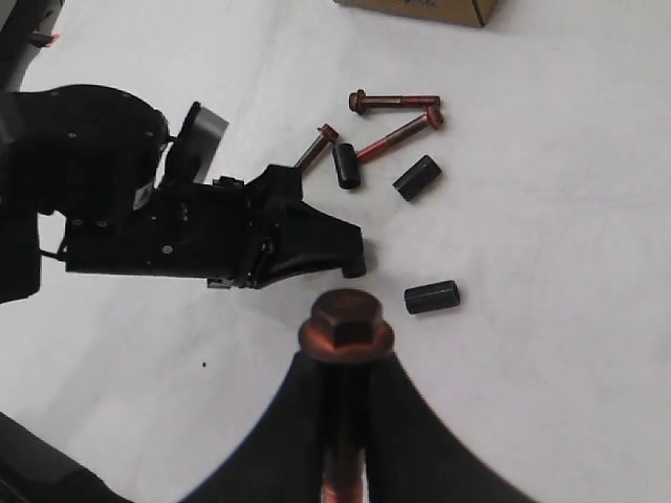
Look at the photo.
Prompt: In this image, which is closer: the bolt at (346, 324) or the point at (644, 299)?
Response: bolt at (346, 324)

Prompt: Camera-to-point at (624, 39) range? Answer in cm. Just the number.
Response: 34.6

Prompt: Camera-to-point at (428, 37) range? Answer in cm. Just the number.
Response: 41.5

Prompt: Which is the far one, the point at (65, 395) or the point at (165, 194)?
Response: point at (65, 395)

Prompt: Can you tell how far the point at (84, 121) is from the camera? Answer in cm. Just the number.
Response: 23.4

